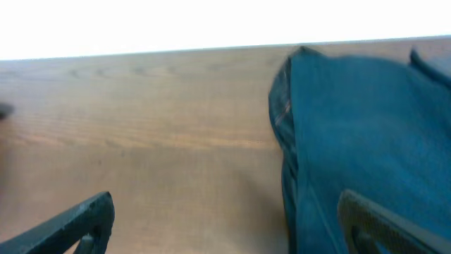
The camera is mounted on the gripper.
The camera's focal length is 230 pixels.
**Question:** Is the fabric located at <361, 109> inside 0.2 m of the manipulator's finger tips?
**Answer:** No.

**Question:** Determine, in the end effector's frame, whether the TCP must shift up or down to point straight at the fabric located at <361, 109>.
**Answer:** Down.

